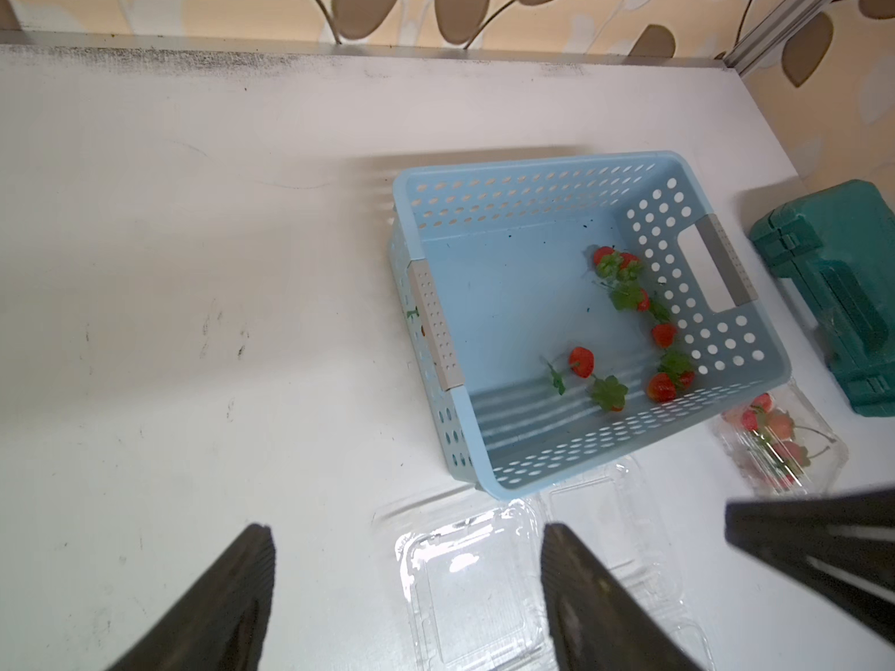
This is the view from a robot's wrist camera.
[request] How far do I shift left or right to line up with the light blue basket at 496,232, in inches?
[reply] 3.4 inches to the right
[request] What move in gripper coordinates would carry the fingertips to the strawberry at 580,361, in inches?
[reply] 6.0 inches to the right, 3.7 inches down and 9.0 inches forward
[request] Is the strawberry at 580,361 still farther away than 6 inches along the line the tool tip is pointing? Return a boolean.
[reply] true
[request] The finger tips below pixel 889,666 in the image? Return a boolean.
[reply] false
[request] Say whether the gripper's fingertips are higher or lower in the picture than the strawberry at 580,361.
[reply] lower
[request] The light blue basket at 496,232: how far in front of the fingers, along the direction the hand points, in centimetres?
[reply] 30.9 centimetres
